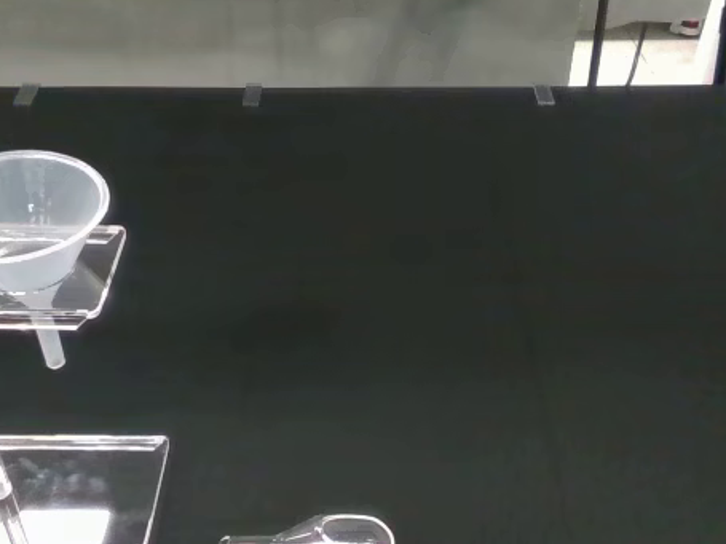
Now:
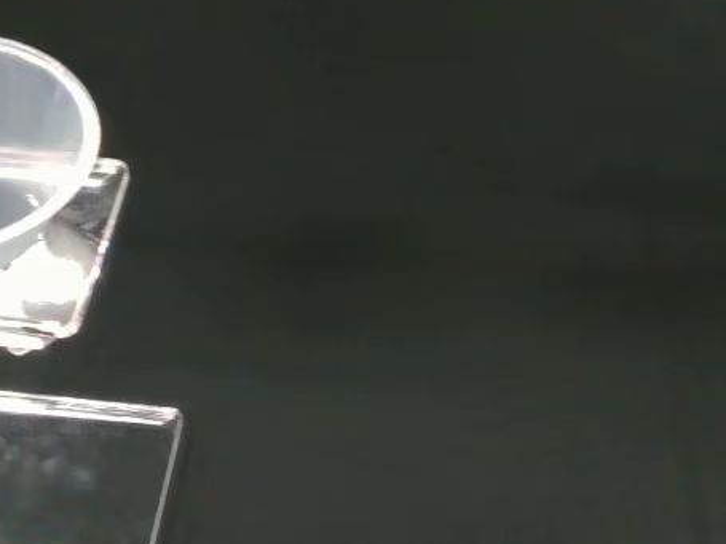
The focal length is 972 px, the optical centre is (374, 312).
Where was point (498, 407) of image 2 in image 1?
[405, 417]
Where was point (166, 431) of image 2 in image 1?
[158, 452]
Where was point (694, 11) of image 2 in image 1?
[544, 148]
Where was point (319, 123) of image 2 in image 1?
[263, 243]
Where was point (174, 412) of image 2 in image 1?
[163, 438]
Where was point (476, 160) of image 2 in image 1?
[382, 258]
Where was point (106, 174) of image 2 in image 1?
[111, 234]
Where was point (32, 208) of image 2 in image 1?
[65, 254]
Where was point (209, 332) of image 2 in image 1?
[186, 386]
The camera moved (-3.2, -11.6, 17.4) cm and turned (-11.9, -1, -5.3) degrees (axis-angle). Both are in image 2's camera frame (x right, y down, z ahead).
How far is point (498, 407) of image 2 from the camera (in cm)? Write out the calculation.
Match in image 1: (405, 417)
Lens distortion: small
With the camera's turn undone = (405, 417) rotated by (11.9, 1, 5.3) degrees = (422, 218)
Disparity in y = 218 - 407 = -189 px
Pixels from centre = 218 - 312 = -94 px
Depth = (focal length × move down - pixels from centre × move ahead) / disparity = (972 × (-11.6) - (-94) × 17.4) / (-189) = (-11275.2 - (-1635.6)) / (-189) = -9639.6 / (-189) = 51.0 cm
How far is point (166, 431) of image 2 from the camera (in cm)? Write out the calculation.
Match in image 1: (158, 452)
Lens distortion: small
With the camera's turn undone = (158, 452) rotated by (11.9, 1, 5.3) degrees = (174, 230)
Disparity in y = 230 - 431 = -201 px
Pixels from centre = 230 - 312 = -82 px
Depth = (focal length × move down - pixels from centre × move ahead) / disparity = (972 × (-11.6) - (-82) × 17.4) / (-201) = (-11275.2 - (-1426.8)) / (-201) = -9848.4 / (-201) = 49.0 cm
